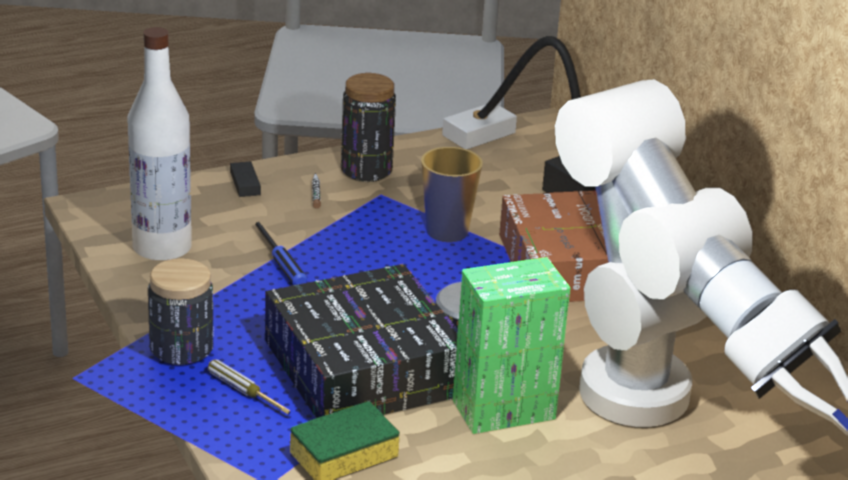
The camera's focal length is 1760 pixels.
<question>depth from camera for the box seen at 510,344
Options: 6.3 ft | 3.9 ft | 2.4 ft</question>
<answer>6.3 ft</answer>
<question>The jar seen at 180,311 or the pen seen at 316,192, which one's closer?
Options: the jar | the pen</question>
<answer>the jar</answer>
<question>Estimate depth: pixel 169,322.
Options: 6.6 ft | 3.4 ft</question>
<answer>6.6 ft</answer>
